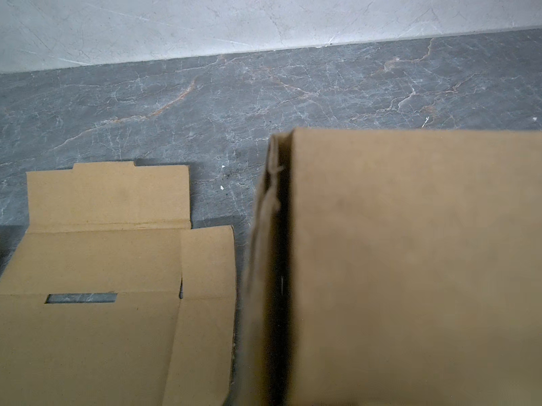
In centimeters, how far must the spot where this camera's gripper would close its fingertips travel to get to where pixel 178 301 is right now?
11.6

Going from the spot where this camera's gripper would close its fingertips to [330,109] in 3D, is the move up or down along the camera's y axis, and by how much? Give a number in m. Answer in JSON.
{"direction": "up", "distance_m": 0.151}

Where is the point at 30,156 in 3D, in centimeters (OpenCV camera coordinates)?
(-27.5, -5.1, 27.1)

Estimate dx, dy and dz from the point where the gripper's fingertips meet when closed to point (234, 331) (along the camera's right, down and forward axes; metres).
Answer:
(-0.029, 0.039, 0.072)

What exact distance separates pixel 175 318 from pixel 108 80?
327 millimetres

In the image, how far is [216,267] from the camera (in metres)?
0.18

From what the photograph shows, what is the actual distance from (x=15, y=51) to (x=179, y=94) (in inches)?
11.65

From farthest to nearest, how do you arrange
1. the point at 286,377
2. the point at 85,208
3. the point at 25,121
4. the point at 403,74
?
the point at 25,121 → the point at 403,74 → the point at 85,208 → the point at 286,377

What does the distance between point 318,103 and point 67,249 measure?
28.6 cm

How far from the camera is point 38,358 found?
0.575 feet

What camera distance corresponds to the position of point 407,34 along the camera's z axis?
0.33m

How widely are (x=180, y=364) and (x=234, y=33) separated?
0.38m

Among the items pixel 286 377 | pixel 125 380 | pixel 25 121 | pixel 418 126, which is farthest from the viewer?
pixel 25 121

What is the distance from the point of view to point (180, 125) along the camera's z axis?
0.890 feet

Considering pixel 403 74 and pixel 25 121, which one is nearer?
pixel 403 74

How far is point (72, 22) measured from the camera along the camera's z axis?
0.33 m

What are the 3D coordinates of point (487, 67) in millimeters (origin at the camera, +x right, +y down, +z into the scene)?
(277, -161, 270)

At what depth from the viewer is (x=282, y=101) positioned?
0.27 m

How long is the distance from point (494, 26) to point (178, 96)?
48.2 centimetres

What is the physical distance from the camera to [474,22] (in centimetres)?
32.1

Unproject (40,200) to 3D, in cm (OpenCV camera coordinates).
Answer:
(-21.2, -0.3, 22.0)

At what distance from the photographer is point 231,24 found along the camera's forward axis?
32.8cm

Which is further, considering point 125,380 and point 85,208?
point 85,208

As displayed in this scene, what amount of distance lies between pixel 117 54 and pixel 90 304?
0.35 m

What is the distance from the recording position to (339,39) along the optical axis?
1.111 ft

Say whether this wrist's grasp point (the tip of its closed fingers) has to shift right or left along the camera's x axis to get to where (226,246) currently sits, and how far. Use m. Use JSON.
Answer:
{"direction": "left", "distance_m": 0.038}

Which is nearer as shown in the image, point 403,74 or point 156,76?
point 403,74
